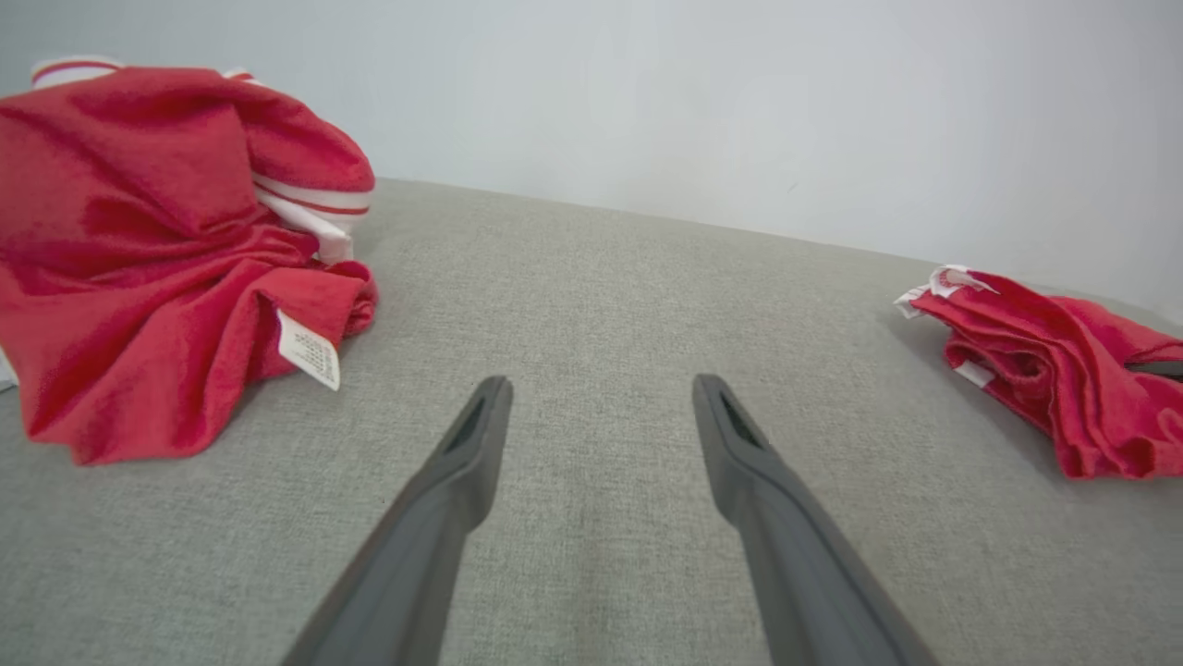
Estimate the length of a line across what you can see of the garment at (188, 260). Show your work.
Physical span ≈ 14.5 cm
Edges: (188, 68), (188, 454)
Span in pixels = 454 − 68 = 386 px
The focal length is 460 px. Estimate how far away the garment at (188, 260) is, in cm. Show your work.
Depth = focal length × physical span / span in pixels = 460 × 14.5 / 386 = 17.3 cm
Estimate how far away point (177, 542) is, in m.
0.142
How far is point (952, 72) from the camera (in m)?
0.526
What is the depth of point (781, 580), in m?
0.062
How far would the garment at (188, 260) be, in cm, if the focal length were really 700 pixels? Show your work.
Depth = focal length × physical span / span in pixels = 700 × 14.5 / 386 = 26.3 cm
